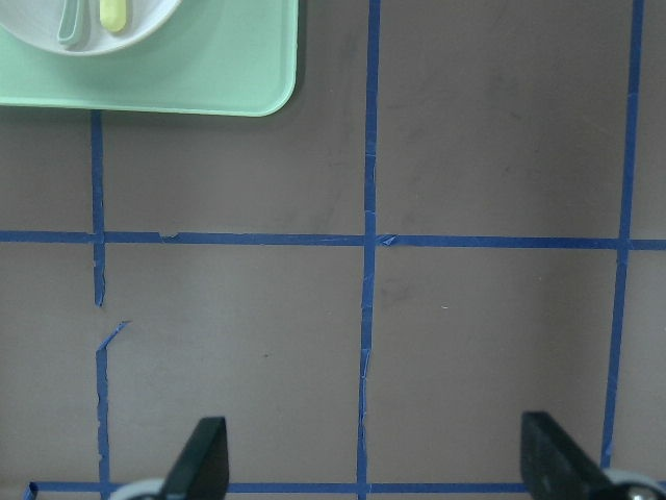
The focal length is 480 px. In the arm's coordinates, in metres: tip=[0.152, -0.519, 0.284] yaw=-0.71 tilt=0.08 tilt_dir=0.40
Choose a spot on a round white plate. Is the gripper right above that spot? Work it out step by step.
Round white plate: at (31, 20)
Where the gripper would land: (340, 305)
Error right in the image ~ -0.260 m
Error up in the image ~ 0.253 m
Image right, in the arm's axes = (cos(yaw), sin(yaw)) = (cos(-0.71), sin(-0.71)) = (0.758, -0.652)
Image up, in the arm's axes = (-sin(yaw), cos(yaw)) = (0.652, 0.758)
Move = error right * image right + error up * image up = -0.260 * (0.758, -0.652) + 0.253 * (0.652, 0.758) = (-0.032, 0.361) m
Target = tip + move = (0.152, -0.519) + (-0.032, 0.361) = (0.120, -0.158) m
Distance to move = sqrt((-0.032)**2 + 0.361**2) = 0.362 m
Lined up (within 0.02 m)? 0.362 >= 0.02, so no
